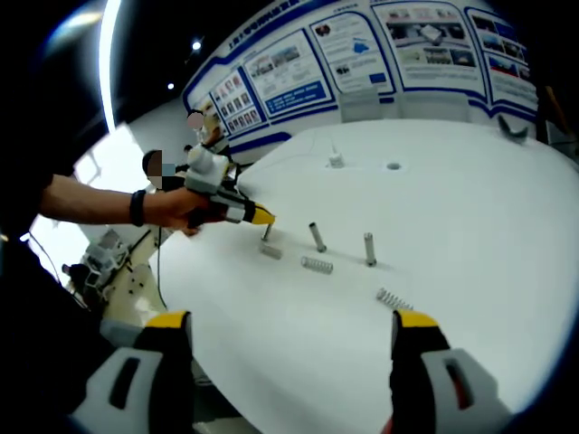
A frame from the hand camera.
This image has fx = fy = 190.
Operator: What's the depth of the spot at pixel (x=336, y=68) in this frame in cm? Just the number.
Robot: 154
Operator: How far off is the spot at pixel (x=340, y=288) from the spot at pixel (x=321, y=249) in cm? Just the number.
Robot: 8
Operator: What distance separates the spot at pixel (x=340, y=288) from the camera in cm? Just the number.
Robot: 25
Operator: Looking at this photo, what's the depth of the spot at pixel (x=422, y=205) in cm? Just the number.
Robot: 30
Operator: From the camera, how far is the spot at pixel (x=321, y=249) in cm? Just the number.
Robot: 32
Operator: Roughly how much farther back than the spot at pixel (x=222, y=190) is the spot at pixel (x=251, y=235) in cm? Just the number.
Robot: 9
